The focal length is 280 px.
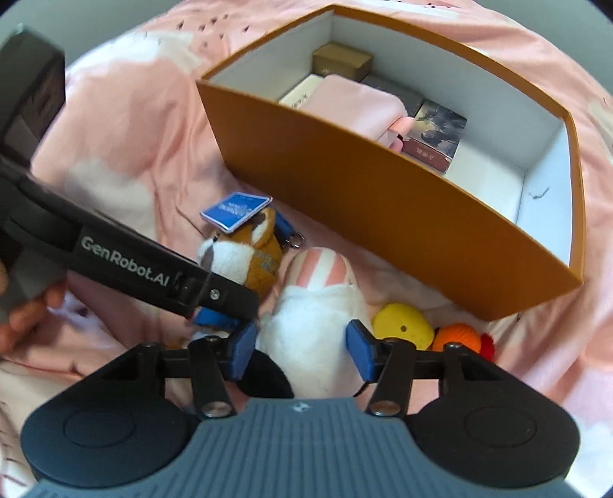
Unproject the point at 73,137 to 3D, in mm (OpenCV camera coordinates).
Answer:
(-198, -106, 174)

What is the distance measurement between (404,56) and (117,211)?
33.9 centimetres

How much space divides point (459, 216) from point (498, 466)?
0.442 ft

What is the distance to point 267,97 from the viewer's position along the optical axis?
26.4cm

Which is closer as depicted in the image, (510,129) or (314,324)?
(314,324)

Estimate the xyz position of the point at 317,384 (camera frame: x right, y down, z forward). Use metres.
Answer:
(0.007, 0.054, 0.118)

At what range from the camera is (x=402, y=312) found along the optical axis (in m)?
0.219

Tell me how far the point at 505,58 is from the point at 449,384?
51.6 centimetres

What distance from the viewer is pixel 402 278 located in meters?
0.237

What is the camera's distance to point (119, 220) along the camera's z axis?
0.685 feet

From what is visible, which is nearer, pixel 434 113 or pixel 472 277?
pixel 472 277

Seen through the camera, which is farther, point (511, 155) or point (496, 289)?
point (511, 155)

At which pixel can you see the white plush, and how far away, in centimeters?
[318,330], 12.8 centimeters

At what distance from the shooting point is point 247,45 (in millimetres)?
191

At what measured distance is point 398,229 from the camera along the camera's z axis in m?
0.191

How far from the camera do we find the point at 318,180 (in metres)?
0.200

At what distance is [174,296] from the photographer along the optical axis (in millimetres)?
108

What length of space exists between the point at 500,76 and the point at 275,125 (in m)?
0.250
